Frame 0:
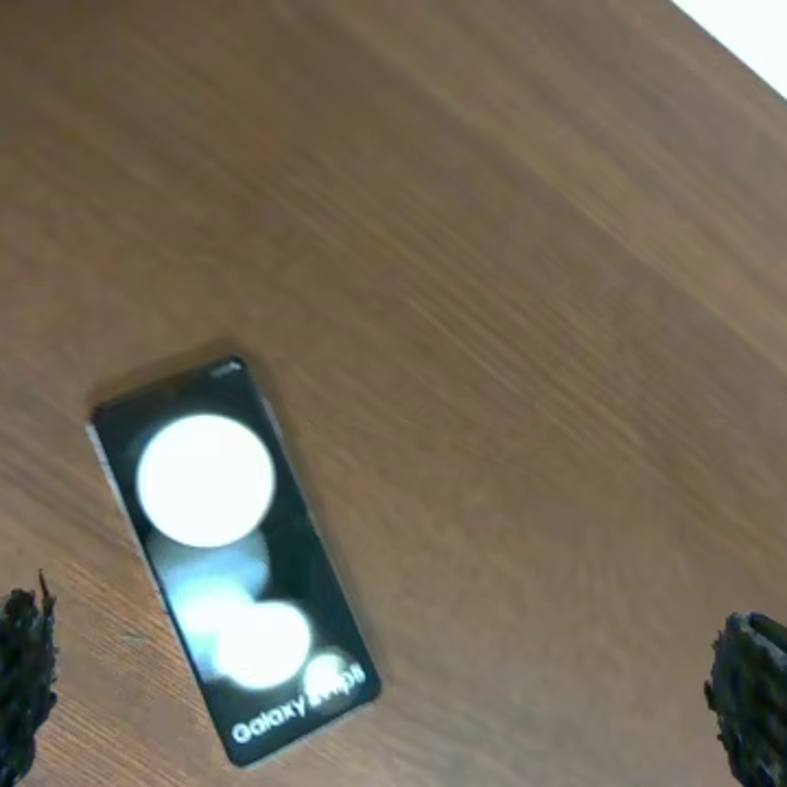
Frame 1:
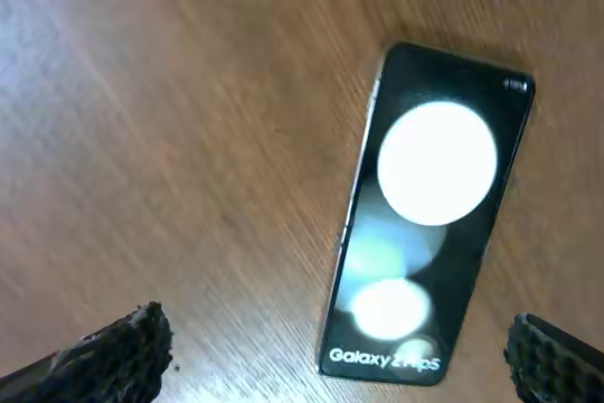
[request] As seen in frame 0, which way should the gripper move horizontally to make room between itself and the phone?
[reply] right
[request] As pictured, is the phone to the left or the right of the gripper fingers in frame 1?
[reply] right
